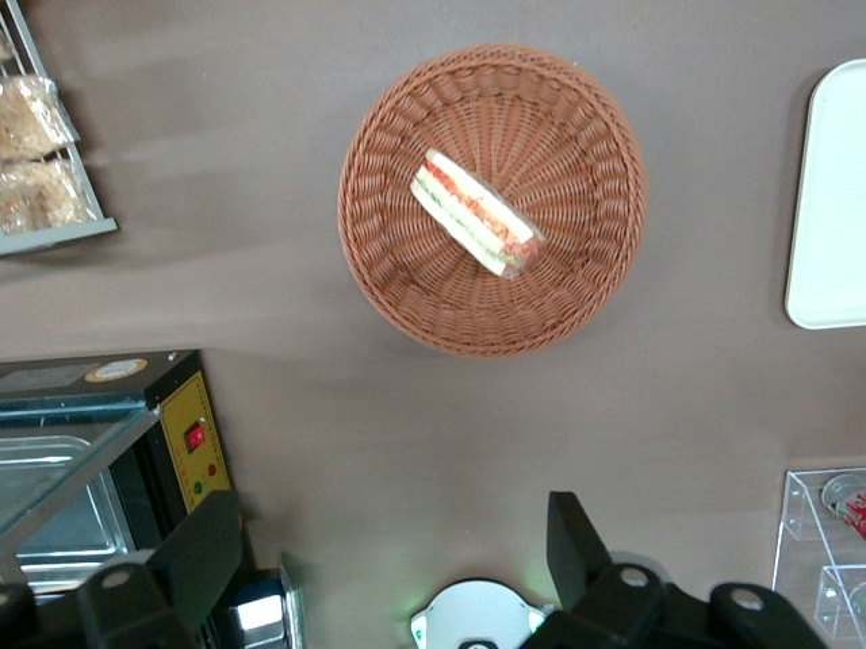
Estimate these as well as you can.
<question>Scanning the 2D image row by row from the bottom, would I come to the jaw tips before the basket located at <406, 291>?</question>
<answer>Yes.</answer>
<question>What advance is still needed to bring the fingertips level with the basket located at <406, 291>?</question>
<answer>The along-axis distance from the fingertips to the basket located at <406, 291> works out to 41.0 cm.</answer>
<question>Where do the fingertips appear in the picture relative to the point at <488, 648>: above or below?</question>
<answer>In the picture, the fingertips are above the point at <488, 648>.</answer>
